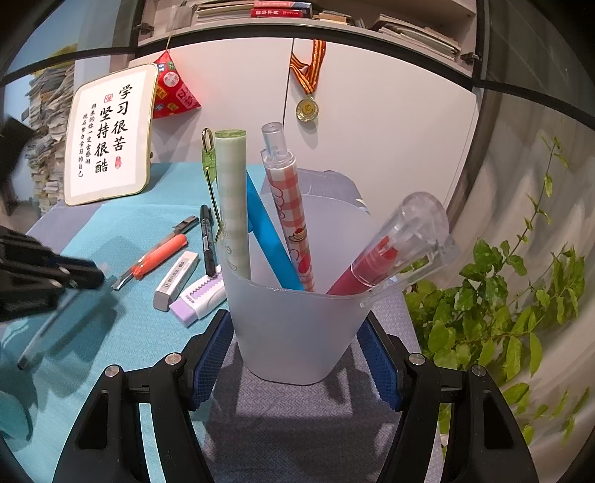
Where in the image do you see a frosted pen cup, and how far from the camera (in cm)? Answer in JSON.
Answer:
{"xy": [297, 323], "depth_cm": 8.3}

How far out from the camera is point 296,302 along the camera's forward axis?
0.076m

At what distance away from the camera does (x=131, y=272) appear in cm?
17.5

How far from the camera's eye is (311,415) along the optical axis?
114 mm

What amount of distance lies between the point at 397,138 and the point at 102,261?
0.649 metres

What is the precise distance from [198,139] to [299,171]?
0.352 metres

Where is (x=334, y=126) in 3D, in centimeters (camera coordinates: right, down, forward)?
(9.8, -32.0, 50.7)

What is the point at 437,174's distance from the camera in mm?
544

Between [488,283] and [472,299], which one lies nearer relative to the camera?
[488,283]

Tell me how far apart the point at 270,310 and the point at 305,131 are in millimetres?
553

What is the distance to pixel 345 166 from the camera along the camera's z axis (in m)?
0.574

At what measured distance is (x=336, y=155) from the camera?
557 mm

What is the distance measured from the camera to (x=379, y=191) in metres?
0.605

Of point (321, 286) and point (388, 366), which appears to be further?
point (321, 286)

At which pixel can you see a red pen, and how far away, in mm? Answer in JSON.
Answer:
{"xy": [386, 252], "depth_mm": 61}

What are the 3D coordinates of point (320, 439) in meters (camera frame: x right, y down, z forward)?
(0.015, 0.108, 0.101)

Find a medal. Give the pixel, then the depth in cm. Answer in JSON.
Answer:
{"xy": [307, 108], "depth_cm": 47.0}

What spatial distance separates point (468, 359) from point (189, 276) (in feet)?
1.479

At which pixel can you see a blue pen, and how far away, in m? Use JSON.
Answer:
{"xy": [272, 245], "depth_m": 0.105}

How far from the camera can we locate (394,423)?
0.108m

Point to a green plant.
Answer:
(520, 297)

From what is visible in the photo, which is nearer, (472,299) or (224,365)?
(224,365)

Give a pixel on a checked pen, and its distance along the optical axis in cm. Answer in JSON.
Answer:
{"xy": [291, 208], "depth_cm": 7.5}
